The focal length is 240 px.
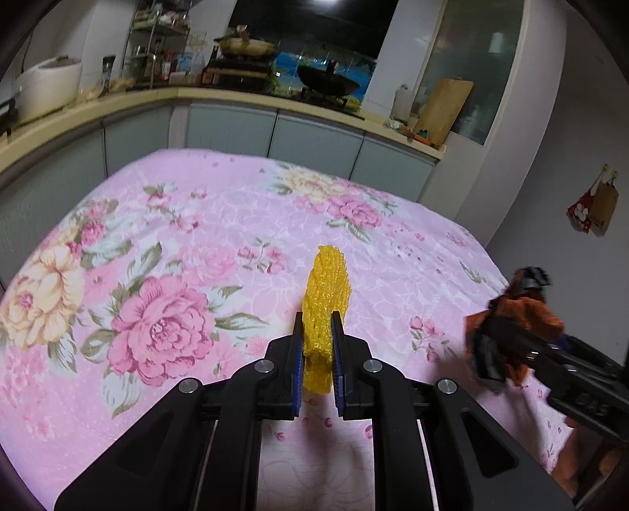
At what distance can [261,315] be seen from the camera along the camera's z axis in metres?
0.163

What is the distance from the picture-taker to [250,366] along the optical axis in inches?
3.02

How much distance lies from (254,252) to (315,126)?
824 mm

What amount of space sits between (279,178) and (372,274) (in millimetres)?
193

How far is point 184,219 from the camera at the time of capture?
0.682 feet

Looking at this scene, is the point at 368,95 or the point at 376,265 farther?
the point at 368,95

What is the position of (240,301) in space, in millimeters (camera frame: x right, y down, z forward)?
(-53, 29, 165)

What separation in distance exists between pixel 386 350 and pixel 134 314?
183 millimetres

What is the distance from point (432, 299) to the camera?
228mm

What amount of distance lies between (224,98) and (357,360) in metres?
0.990

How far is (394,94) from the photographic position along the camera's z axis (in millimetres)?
1194

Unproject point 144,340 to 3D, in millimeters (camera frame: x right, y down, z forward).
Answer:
(-105, 49, 117)

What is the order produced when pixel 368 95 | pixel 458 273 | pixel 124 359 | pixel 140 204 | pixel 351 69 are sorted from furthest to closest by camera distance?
pixel 368 95, pixel 351 69, pixel 458 273, pixel 140 204, pixel 124 359

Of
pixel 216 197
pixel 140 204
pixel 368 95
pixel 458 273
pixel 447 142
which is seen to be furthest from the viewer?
pixel 368 95

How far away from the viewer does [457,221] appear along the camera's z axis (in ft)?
2.839

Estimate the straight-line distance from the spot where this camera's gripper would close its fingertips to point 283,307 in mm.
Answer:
48

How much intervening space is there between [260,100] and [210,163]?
0.660 meters

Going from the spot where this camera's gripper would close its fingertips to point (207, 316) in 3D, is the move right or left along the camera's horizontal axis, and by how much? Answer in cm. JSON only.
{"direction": "left", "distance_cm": 7.0}

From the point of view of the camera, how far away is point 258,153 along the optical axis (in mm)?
891

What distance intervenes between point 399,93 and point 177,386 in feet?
5.330

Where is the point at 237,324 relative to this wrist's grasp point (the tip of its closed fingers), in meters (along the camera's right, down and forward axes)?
(-0.050, 0.007, 0.021)

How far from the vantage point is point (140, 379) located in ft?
0.326

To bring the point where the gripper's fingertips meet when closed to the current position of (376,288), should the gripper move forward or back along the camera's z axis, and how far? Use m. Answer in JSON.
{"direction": "forward", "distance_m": 0.089}

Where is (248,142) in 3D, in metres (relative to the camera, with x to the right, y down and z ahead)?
(-0.260, -0.470, 0.858)

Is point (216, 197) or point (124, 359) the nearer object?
point (124, 359)

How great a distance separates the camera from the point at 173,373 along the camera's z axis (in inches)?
4.37

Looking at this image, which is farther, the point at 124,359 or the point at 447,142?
the point at 447,142
